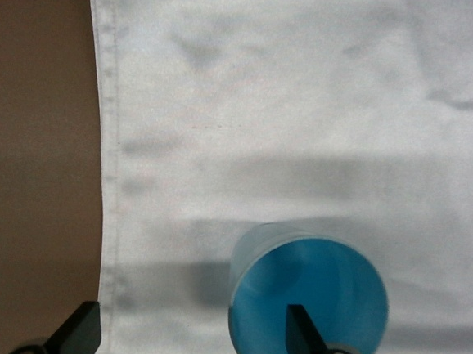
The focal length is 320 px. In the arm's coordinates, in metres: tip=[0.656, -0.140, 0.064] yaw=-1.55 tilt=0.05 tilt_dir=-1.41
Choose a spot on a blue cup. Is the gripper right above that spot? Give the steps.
Blue cup: at (285, 265)
Going straight down, the gripper lands at: (194, 280)
Offset right in the image ≈ 0.064 m
Offset up in the image ≈ 0.009 m
Image right, in the arm's axes = (cos(yaw), sin(yaw)) = (cos(-1.55), sin(-1.55)) = (0.021, -1.000)
Image up, in the arm's axes = (-sin(yaw), cos(yaw)) = (1.000, 0.021)
Move = offset right × image right + offset up × image up = 0.064 × (0.021, -1.000) + 0.009 × (1.000, 0.021) = (0.010, -0.064) m
Target = tip + move = (0.656, -0.140) + (0.010, -0.064) = (0.666, -0.204) m
Length of the move = √(0.010² + (-0.064)²) = 0.065 m
Lined up (within 0.02 m)? 0.065 ≥ 0.02, so no
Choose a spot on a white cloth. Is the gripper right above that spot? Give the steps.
White cloth: at (319, 114)
Going straight down, the gripper lands at: (194, 280)
Offset right in the image ≈ 0.088 m
Offset up in the image ≈ 0.114 m
Image right, in the arm's axes = (cos(yaw), sin(yaw)) = (cos(-1.55), sin(-1.55)) = (0.021, -1.000)
Image up, in the arm's axes = (-sin(yaw), cos(yaw)) = (1.000, 0.021)
Move = offset right × image right + offset up × image up = 0.088 × (0.021, -1.000) + 0.114 × (1.000, 0.021) = (0.116, -0.086) m
Target = tip + move = (0.656, -0.140) + (0.116, -0.086) = (0.772, -0.226) m
Length of the move = √(0.116² + (-0.086)²) = 0.144 m
Lined up (within 0.02 m)? 0.144 ≥ 0.02, so no
